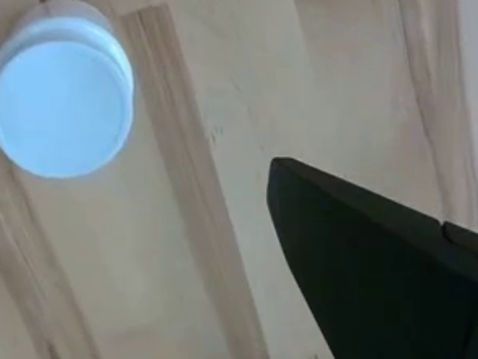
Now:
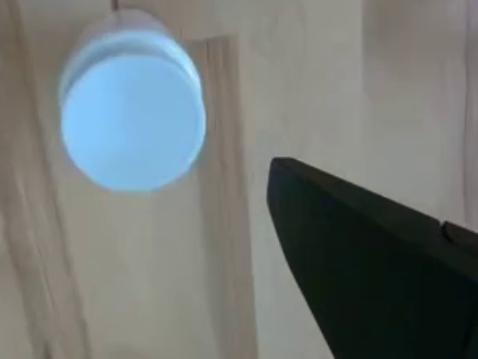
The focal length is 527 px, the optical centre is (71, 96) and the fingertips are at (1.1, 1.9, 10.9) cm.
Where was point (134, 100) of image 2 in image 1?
[55, 87]
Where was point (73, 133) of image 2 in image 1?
[4, 131]
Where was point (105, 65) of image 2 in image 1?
[20, 58]
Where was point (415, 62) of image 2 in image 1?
out of view
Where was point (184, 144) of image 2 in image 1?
[113, 119]
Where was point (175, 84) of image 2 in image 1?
[90, 63]
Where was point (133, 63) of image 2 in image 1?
[45, 51]
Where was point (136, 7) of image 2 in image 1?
out of view
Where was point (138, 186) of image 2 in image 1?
[78, 171]
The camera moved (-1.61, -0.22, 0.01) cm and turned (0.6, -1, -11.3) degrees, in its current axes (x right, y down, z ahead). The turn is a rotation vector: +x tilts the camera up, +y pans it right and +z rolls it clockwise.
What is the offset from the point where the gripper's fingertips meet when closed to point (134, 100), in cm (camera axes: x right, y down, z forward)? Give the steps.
In image 1: (55, 87)
Lens distortion: small
Without the rotation = (55, 87) rotated by (-0.6, 1, 11.3) degrees = (66, 90)
Shift in x = 66 − 134 = -68 px
Pixels from centre = 66 − 71 = -5 px
Depth = (focal length × move right − pixels from centre × move ahead) ÷ shift = (527 × (-1.61) − (-5) × 0.01) ÷ (-68) = (-848.47 − (-0.05)) ÷ (-68) = -848.42 ÷ (-68) = 12.5 cm
Right of the camera = (x − centre x) × depth ÷ focal length = (134 − 71) × 12.5 ÷ 527 = 1.5 cm
Down from the camera = (y − centre y) × depth ÷ focal length = (100 − 96) × 12.5 ÷ 527 = 0.1 cm
From the fingertips = (right, down, depth) − fingertips = (1.5, 0.1, 12.5) − (1.1, 1.9, 10.9) = (0.4, -1.8, 1.6) cm
If I closed now, would that point be between the fingertips? no
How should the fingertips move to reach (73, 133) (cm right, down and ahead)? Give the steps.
In image 1: (4, 131)
Lens distortion: small
Without the rotation = (4, 131) rotated by (-0.6, 1, 11.3) degrees = (7, 124)
Shift in x = 7 − 73 = -66 px
Pixels from centre = 7 − 71 = -64 px
Depth = (focal length × move right − pixels from centre × move ahead) ÷ shift = (527 × (-1.61) − (-64) × 0.01) ÷ (-66) = (-848.47 − (-0.64)) ÷ (-66) = -847.83 ÷ (-66) = 12.8 cm
Right of the camera = (x − centre x) × depth ÷ focal length = (73 − 71) × 12.8 ÷ 527 = 0.0 cm
Down from the camera = (y − centre y) × depth ÷ focal length = (133 − 96) × 12.8 ÷ 527 = 0.9 cm
From the fingertips = (right, down, depth) − fingertips = (0.0, 0.9, 12.8) − (1.1, 1.9, 10.9) = (-1.1, -1.0, 1.9) cm
If I closed now, would that point be between the fingertips? no
